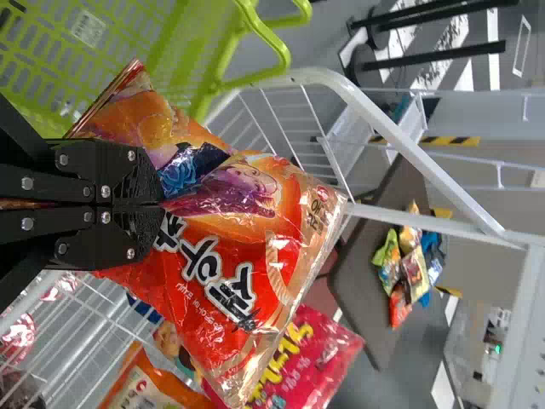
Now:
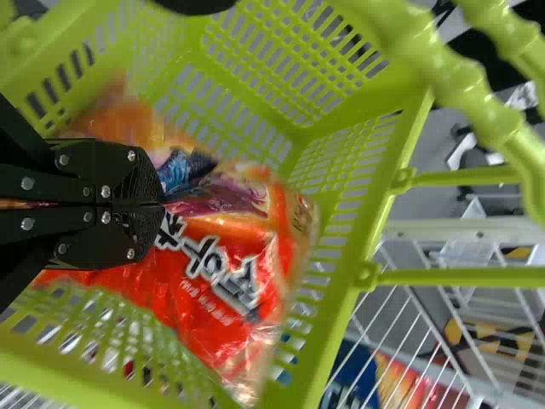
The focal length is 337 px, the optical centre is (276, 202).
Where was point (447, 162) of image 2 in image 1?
[340, 54]
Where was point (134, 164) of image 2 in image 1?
on the gripper
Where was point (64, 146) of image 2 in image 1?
on the gripper
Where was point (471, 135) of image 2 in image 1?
[364, 30]
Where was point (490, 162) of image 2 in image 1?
[377, 58]
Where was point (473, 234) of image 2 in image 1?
[288, 79]
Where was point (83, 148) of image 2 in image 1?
on the gripper
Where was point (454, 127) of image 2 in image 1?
[349, 19]
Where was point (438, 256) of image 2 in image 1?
[323, 140]
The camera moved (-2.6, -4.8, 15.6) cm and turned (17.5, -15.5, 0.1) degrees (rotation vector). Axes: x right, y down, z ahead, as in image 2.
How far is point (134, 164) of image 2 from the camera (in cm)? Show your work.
Match in image 1: it moves with the camera, so can't triangulate
Estimated depth ≈ 14.5 cm
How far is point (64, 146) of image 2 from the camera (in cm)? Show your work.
Match in image 1: it moves with the camera, so can't triangulate
Estimated depth ≈ 11.0 cm
